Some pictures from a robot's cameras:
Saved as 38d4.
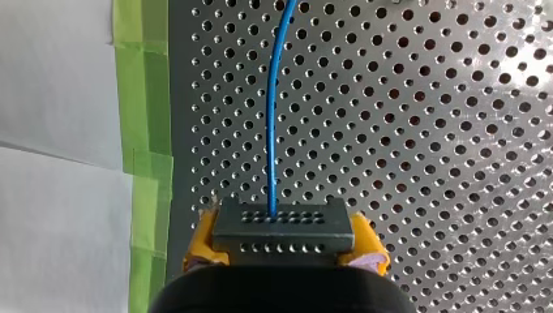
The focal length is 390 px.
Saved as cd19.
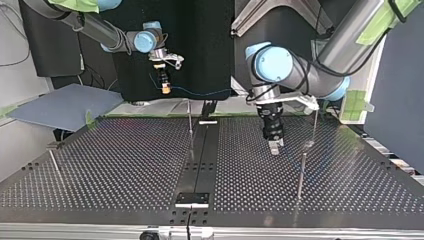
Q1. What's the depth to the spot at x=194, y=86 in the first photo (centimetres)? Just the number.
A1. 35.0

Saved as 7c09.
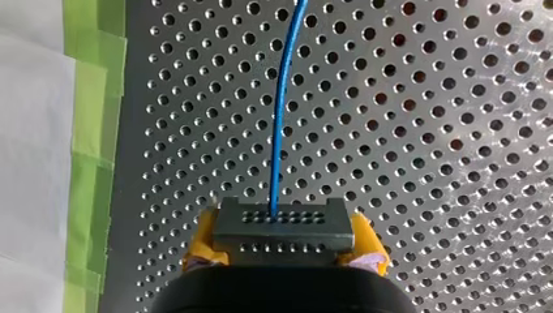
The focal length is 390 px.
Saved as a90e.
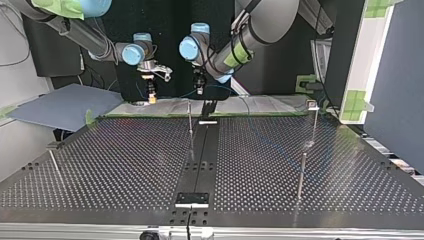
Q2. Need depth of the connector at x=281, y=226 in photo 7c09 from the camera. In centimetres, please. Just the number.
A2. 11.8

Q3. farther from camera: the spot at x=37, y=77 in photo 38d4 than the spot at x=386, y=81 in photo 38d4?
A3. yes

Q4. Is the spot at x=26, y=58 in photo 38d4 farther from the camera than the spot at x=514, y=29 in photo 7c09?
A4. yes

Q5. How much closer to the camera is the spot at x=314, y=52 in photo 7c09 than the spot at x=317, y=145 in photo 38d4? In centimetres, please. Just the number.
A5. 7.2

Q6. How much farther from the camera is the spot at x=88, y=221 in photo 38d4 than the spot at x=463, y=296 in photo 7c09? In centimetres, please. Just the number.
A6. 8.9

